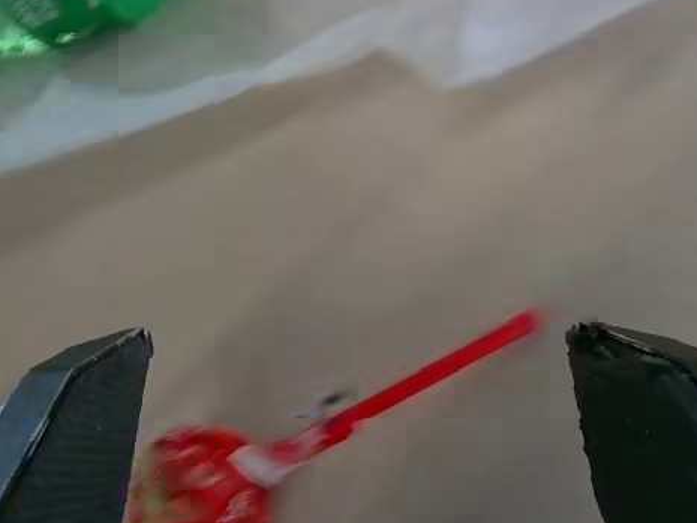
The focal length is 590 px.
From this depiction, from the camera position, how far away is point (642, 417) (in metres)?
0.077

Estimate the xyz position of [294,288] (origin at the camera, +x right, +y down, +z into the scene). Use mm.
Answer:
(-12, 6, 125)

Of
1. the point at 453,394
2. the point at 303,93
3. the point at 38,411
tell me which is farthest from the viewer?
the point at 303,93

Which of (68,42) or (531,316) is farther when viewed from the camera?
(68,42)

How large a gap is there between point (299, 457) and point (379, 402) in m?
0.018

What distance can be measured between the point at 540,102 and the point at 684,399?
0.271ft

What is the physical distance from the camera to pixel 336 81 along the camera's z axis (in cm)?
15.2

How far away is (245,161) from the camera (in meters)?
0.147

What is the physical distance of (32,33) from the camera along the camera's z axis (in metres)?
0.182

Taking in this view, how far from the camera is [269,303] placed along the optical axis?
0.124 m

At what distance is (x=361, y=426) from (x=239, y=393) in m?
0.026

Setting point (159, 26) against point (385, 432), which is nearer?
point (385, 432)

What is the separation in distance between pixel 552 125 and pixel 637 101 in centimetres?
1.8

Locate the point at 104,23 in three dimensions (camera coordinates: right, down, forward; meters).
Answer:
(-0.076, -0.075, 0.183)

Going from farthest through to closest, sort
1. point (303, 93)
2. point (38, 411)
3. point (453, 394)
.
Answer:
point (303, 93), point (453, 394), point (38, 411)

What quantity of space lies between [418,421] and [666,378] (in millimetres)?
39

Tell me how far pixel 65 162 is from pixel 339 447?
0.113 m

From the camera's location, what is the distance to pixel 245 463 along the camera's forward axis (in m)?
0.105

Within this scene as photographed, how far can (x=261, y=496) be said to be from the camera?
10.1cm

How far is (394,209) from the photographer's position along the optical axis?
13.1cm

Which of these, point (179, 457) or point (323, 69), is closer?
point (179, 457)

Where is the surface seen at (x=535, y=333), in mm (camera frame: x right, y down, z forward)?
(32, 13, 104)

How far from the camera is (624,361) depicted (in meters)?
0.082
